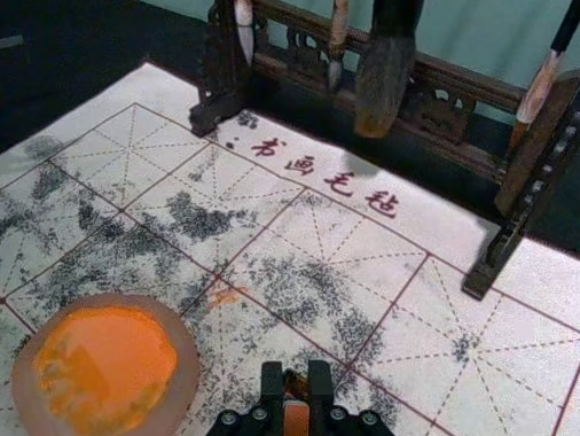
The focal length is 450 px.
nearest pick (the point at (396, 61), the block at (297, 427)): the block at (297, 427)
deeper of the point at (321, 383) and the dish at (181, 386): the dish at (181, 386)
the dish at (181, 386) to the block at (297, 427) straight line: 11.0 centimetres
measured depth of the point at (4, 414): 23.5 centimetres
